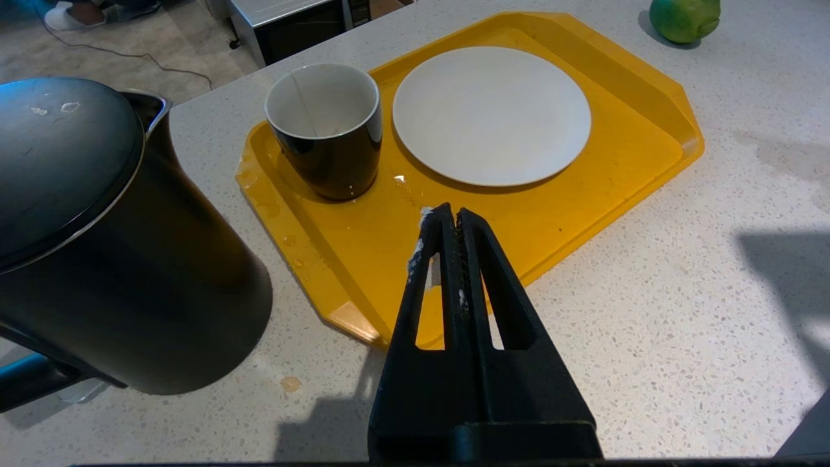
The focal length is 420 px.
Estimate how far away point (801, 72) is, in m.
0.50
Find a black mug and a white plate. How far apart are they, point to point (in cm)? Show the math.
Black mug: at (324, 98), depth ≈ 37.3 cm
White plate: at (491, 112), depth ≈ 45.2 cm
Offset in the image plane ≈ 16.3 cm
Depth offset = 45.2 - 37.3 = 7.9 cm
Total distance = √(offset in the image plane² + depth offset²) = √(16.3² + 7.9²) = 18.1 cm
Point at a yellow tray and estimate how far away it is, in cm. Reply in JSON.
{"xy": [344, 242], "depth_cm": 37.8}
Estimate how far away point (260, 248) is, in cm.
37.9
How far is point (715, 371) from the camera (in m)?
0.32
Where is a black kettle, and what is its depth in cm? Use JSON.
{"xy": [137, 283], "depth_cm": 21.6}
